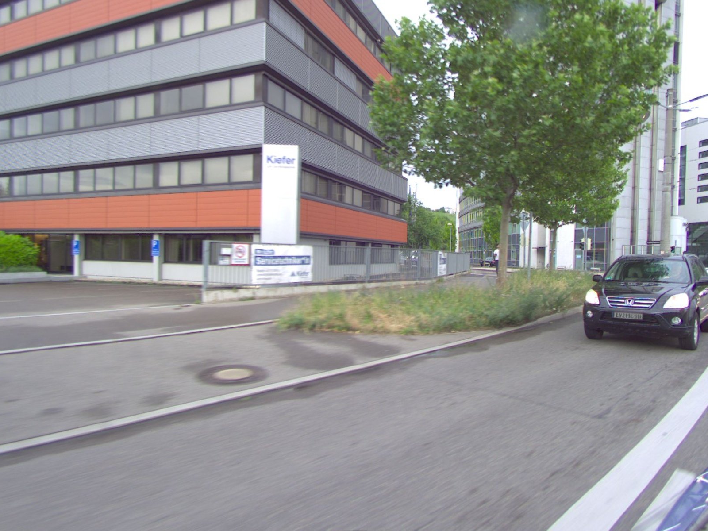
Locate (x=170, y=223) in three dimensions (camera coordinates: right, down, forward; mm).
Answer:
(-10118, -2222, 24328)

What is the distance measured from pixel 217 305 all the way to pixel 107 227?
19332 millimetres

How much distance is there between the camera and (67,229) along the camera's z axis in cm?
2855

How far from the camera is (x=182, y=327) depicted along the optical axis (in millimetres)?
8357

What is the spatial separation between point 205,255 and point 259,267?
1.73m

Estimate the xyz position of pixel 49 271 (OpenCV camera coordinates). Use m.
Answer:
(-20.71, 0.43, 30.14)

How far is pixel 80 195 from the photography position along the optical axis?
27.6m

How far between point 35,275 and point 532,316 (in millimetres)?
29316

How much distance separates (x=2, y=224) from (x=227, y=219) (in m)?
20.2

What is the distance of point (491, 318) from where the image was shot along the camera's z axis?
9.57 metres

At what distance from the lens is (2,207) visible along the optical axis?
3115 cm

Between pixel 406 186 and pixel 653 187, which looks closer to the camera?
pixel 406 186

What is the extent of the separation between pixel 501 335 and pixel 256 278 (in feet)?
23.9

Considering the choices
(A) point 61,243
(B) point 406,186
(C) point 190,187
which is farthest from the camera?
(B) point 406,186

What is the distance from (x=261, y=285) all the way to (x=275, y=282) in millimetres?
1081

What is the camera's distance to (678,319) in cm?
736

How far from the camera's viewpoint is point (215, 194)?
2291 cm

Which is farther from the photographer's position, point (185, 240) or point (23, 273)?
point (23, 273)

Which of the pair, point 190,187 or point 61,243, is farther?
point 61,243

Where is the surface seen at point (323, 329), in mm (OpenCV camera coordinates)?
(-589, 1212, 8604)

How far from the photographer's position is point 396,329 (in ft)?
28.4

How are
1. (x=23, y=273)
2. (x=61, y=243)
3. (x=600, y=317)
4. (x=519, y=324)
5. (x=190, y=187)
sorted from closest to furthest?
(x=600, y=317), (x=519, y=324), (x=190, y=187), (x=23, y=273), (x=61, y=243)

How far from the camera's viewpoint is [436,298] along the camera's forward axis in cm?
1126
